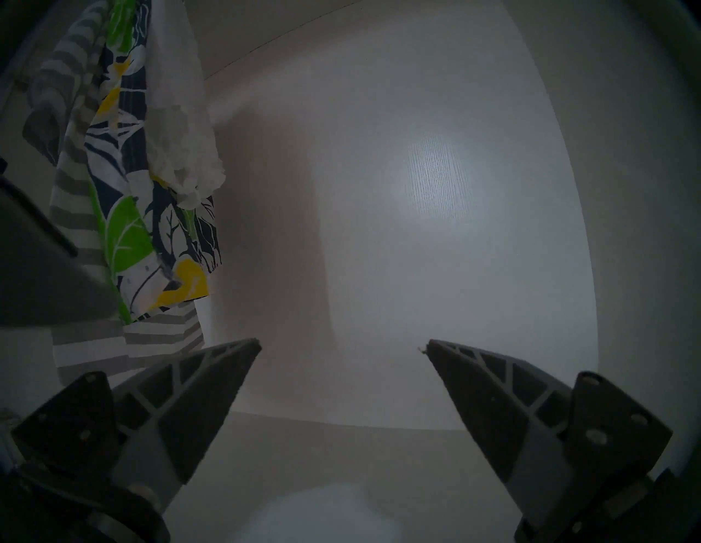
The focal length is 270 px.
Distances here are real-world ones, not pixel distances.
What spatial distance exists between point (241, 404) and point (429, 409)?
1.462 ft

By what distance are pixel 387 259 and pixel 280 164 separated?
32.5 centimetres

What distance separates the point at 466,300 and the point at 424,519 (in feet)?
1.060

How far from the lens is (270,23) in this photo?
1.795 ft

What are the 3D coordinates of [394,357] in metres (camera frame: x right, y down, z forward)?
(0.089, 0.168, 0.489)

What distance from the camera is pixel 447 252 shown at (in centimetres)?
45.8

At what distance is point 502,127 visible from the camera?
0.424 metres

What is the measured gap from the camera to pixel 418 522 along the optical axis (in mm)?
255

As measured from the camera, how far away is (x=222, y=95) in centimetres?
66.3

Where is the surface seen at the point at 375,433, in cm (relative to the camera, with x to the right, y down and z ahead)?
(5.3, 31.1, 47.4)

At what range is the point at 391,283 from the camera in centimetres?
49.3

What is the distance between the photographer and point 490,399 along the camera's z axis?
72 mm

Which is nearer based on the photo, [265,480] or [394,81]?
[265,480]

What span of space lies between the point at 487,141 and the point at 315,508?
0.619m

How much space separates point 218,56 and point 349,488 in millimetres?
978

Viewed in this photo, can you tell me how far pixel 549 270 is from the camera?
0.397m

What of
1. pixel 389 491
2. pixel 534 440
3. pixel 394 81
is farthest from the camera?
pixel 394 81

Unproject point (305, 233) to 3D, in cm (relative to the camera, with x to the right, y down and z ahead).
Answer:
(-8.7, -7.2, 56.1)

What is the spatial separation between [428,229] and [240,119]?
54.2 cm

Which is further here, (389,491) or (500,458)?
(389,491)

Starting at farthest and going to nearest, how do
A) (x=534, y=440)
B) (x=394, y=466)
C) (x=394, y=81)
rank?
(x=394, y=81) > (x=394, y=466) > (x=534, y=440)

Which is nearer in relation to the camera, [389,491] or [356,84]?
[389,491]

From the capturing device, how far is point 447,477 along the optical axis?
12.90 inches
